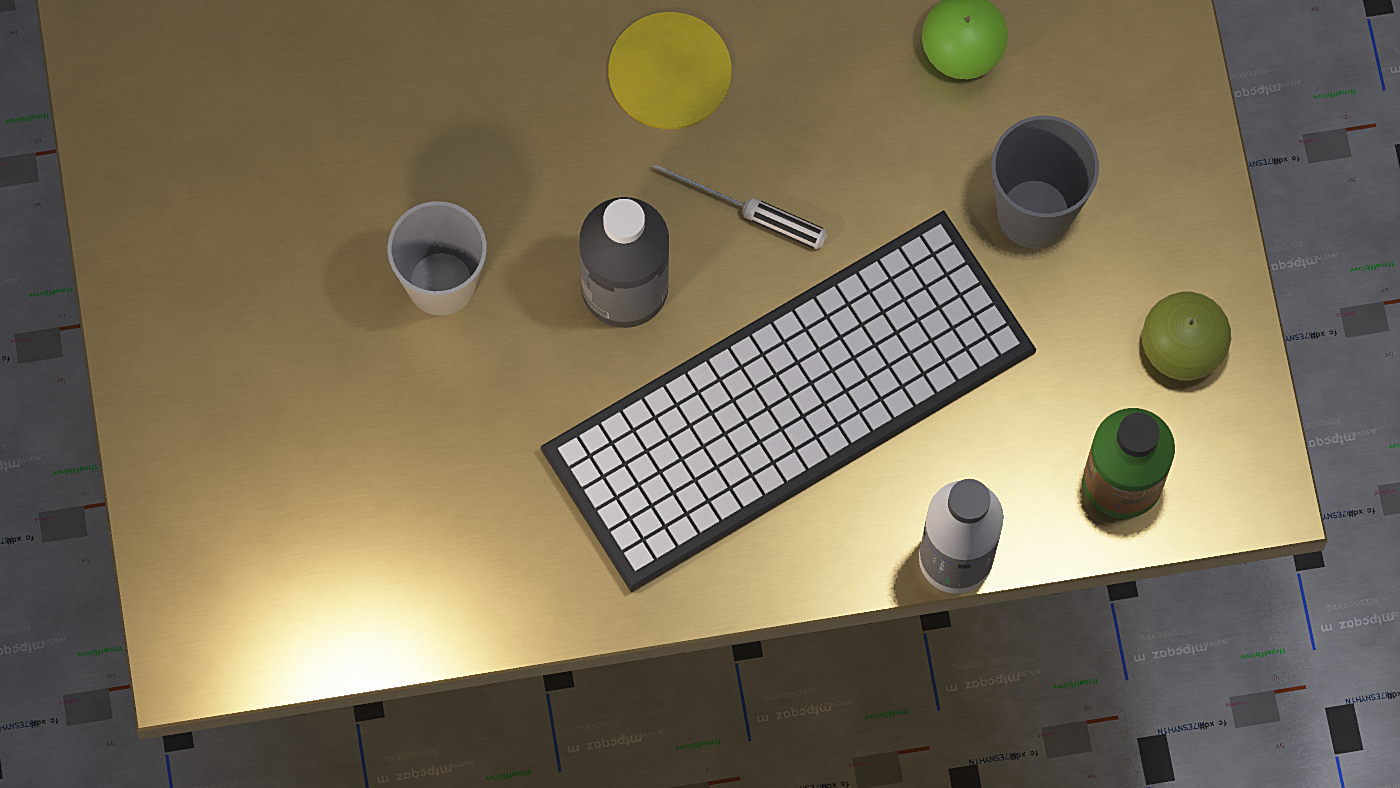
The z-distance from the camera to the bottle located at (624,262) is 370cm.
The image puts the surface at (1362,559) at a depth of 449cm.
Along the camera's viewing axis, the cup located at (1042,178) is 385cm out.
Comparing how far the screwdriver located at (770,217) and the surface at (1344,638) are from the camera, the farther is the surface at (1344,638).
Of the surface at (881,398) and the surface at (28,45), the shallower in depth is the surface at (881,398).
Between the cup located at (1042,178) and the screwdriver located at (770,217), the distance is 21cm.
The bottle located at (624,262) lies at a distance from the surface at (813,455) of about 21cm.
The segment joining the surface at (28,45) and the surface at (1344,638) has a length of 131cm.
